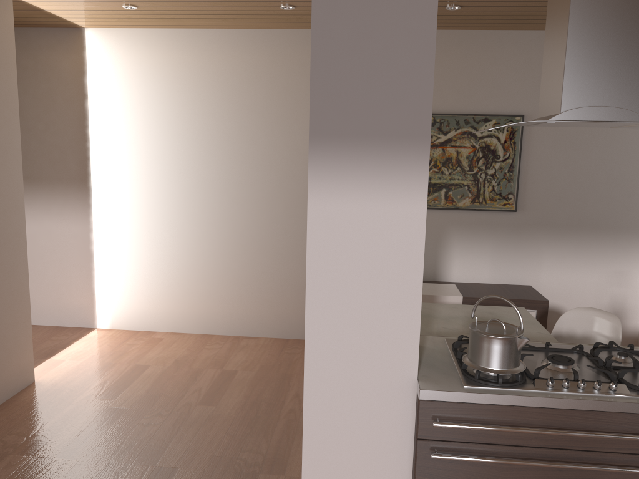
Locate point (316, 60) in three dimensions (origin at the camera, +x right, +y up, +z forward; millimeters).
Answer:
(-9, 583, 1803)

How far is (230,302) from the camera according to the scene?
5.04 meters

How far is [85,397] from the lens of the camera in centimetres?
376

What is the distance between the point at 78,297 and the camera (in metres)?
5.18

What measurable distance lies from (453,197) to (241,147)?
1882mm

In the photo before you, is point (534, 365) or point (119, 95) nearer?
point (534, 365)

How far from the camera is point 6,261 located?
364cm

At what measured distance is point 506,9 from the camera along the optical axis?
12.7ft

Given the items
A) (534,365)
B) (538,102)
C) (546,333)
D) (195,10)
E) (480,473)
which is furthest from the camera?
(538,102)

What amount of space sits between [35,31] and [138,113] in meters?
1.15

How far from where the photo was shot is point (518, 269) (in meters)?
4.76

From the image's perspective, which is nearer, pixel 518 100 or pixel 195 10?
pixel 195 10

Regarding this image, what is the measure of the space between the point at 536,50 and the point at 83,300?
4.54 metres

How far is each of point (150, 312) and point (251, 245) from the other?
116cm

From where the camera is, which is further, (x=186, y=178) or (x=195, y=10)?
(x=186, y=178)

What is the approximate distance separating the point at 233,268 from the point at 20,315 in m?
1.76

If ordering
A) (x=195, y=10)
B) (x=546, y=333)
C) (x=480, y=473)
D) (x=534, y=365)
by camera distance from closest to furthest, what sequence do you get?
(x=480, y=473)
(x=534, y=365)
(x=546, y=333)
(x=195, y=10)

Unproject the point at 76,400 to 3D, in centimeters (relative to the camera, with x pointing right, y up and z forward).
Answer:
(-163, -108, 371)

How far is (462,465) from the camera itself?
1887 millimetres

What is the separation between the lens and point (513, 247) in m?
4.73

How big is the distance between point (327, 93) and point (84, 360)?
3525 mm

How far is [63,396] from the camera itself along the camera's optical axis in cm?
376

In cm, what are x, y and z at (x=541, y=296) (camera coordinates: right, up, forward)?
(175, -45, 436)
